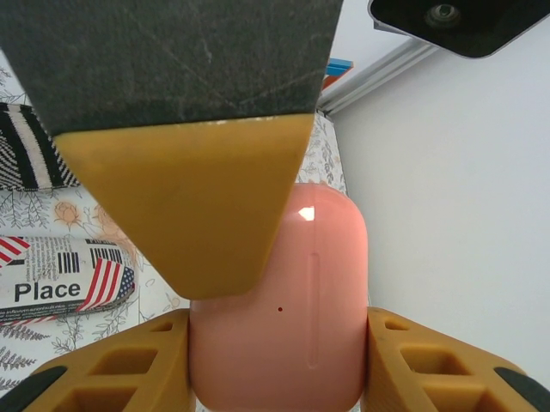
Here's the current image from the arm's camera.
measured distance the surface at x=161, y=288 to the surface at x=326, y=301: 30.3 centimetres
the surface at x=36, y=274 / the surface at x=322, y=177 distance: 49.6 centimetres
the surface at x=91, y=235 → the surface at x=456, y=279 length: 55.6 centimetres
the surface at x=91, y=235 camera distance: 31.4 centimetres
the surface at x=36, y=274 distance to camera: 24.6 centimetres
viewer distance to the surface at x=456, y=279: 57.5 centimetres
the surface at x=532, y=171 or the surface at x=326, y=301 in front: the surface at x=326, y=301
